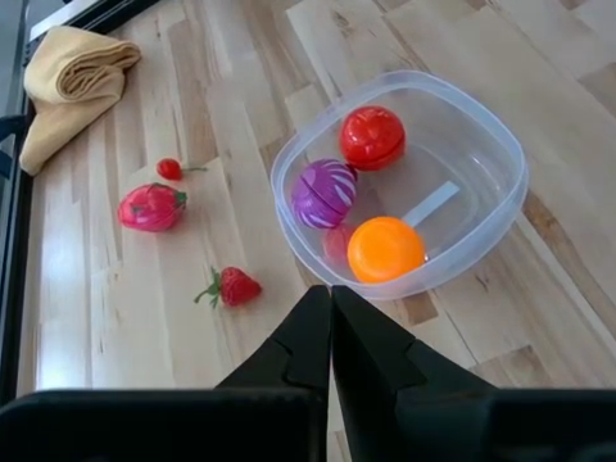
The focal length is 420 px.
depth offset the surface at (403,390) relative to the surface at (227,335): -0.284m
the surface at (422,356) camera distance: 0.069m
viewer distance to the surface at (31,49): 0.692m
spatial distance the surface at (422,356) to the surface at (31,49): 0.858m
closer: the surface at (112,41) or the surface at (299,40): The surface at (299,40)
